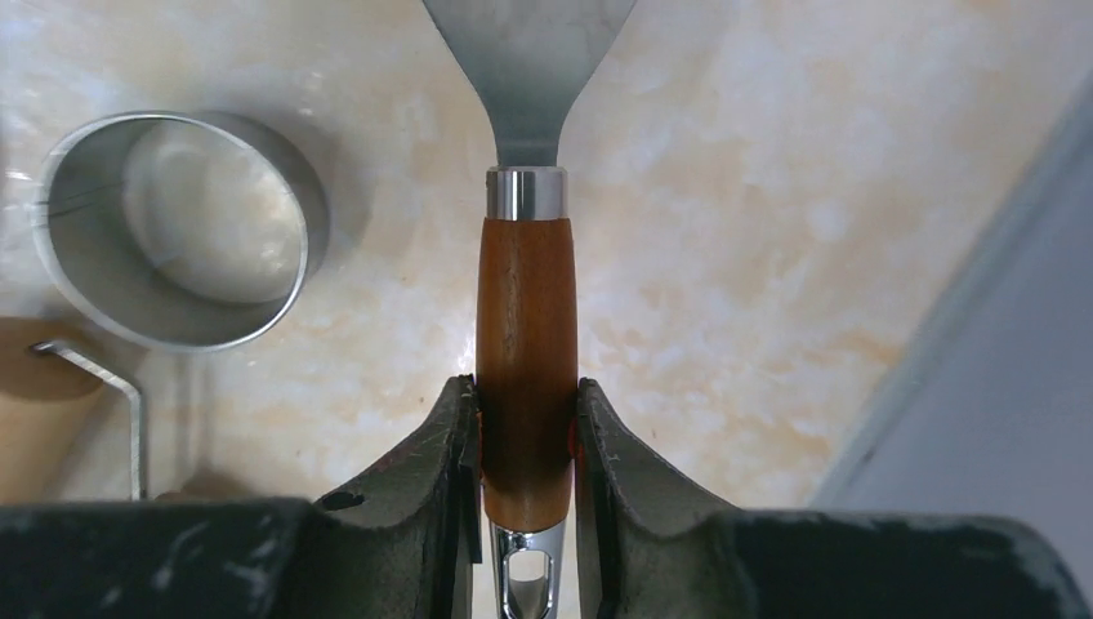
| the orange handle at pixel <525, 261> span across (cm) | 2.4 |
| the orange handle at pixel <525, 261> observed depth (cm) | 12.9 |
